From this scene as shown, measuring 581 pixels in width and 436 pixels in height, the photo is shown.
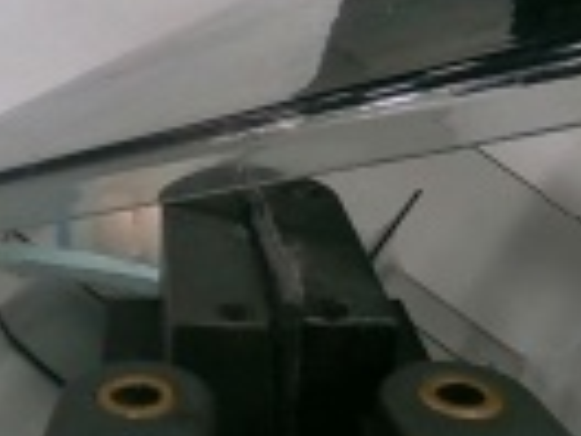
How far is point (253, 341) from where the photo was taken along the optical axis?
8.1 cm

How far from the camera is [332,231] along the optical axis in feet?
0.319

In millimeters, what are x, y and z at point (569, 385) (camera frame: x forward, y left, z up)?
(255, -69, -43)

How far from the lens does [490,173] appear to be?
26.2 cm

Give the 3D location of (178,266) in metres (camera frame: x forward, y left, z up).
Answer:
(0.090, 0.011, -0.005)

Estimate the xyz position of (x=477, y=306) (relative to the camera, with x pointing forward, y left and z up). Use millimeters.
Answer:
(284, -52, -25)

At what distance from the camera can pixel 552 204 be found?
0.858 ft

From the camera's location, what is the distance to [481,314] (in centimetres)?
28.5

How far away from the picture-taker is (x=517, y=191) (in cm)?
26.3

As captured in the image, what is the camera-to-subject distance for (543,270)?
0.270 meters

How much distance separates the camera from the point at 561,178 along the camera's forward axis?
40.4 cm

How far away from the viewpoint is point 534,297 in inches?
10.84
